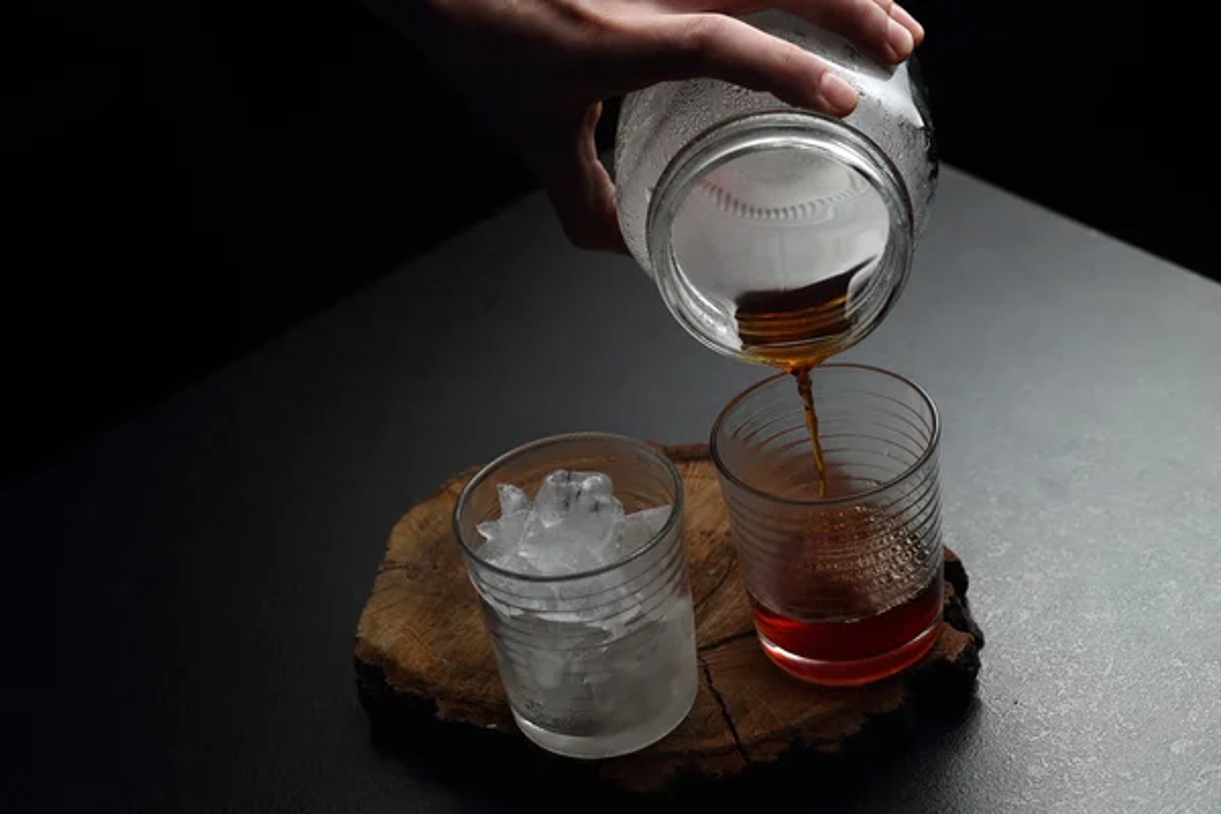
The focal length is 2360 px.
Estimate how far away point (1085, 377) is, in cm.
94.5
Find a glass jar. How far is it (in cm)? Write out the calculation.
Position in the image: (778, 204)
Edges: (635, 257), (933, 139)
Span in pixels = √((933 - 635)² + (257 - 139)²) = 321 px
Real span ≈ 10.2 cm
Distance = focal length × real span / span in pixels = 2360 × 10.2 / 321 = 75.0 cm
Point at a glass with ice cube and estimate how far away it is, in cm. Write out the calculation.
Position in the image: (585, 589)
Edges: (552, 438), (617, 751)
Span in pixels = √((617 - 552)² + (751 - 438)²) = 320 px
Real span ≈ 10.7 cm
Distance = focal length × real span / span in pixels = 2360 × 10.7 / 320 = 78.9 cm
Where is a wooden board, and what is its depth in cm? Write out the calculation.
Position in the image: (735, 666)
Edges: (363, 617), (967, 696)
Span in pixels = √((967 - 363)² + (696 - 617)²) = 609 px
Real span ≈ 21.3 cm
Distance = focal length × real span / span in pixels = 2360 × 21.3 / 609 = 82.5 cm
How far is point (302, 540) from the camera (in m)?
0.942
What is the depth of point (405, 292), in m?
1.088
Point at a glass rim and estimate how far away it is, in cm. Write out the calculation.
Position in the image: (760, 141)
Edges: (646, 228), (900, 173)
Span in pixels = √((900 - 646)² + (228 - 173)²) = 260 px
Real span ≈ 7.9 cm
Distance = focal length × real span / span in pixels = 2360 × 7.9 / 260 = 71.7 cm
